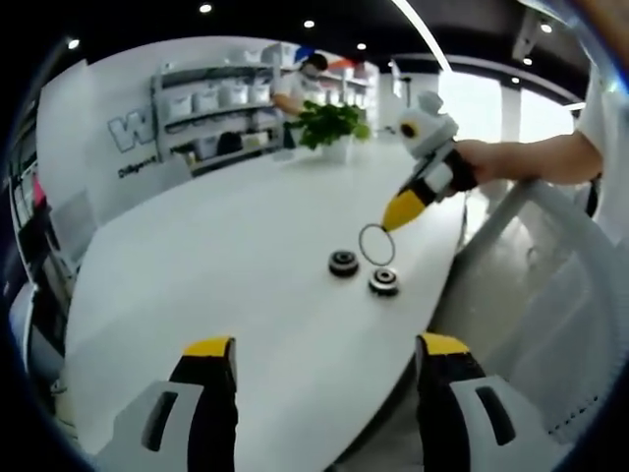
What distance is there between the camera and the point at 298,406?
0.471 ft

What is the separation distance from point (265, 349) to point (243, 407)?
0.07 m

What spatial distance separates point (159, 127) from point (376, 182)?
6.500 feet

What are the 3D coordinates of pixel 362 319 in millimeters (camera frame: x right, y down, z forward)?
(47, 89, 226)

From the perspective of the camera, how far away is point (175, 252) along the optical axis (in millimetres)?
364

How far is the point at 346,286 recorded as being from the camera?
27.1cm

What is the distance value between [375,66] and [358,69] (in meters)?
0.94

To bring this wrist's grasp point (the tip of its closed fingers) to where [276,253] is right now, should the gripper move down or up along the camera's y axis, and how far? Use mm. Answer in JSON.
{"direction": "up", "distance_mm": 39}

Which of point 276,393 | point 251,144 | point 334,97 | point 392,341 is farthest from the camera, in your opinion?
point 334,97

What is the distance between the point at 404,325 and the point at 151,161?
2.76 m

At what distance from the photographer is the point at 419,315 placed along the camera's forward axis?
0.723 feet

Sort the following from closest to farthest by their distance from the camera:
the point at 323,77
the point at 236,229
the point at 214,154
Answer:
the point at 236,229 < the point at 214,154 < the point at 323,77

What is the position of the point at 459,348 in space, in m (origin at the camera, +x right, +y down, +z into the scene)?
(0.070, 0.054, 0.078)

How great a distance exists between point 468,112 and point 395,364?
5.26 meters

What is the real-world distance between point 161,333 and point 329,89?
3853 millimetres

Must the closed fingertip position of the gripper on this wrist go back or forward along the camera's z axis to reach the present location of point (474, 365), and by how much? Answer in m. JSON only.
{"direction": "back", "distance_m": 0.054}

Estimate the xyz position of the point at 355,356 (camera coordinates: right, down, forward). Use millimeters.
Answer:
(34, 116, 187)

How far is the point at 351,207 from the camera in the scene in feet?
1.57

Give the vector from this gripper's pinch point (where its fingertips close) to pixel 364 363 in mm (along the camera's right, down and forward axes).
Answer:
(39, 63, 64)

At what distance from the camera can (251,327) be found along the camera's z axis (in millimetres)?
221

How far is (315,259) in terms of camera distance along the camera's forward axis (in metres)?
0.33

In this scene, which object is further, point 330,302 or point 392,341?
point 330,302

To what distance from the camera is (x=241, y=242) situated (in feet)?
1.24

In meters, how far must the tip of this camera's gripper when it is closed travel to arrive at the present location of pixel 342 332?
0.11

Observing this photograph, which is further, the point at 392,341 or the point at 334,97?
the point at 334,97

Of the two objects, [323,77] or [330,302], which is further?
[323,77]

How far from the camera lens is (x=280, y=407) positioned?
142 mm
